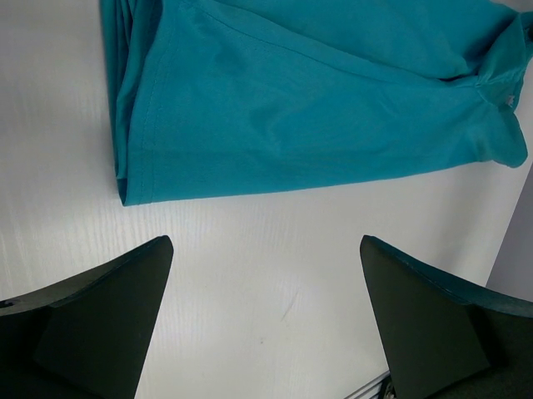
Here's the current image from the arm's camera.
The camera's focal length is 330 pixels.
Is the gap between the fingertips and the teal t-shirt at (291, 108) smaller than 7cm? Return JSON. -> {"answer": false}
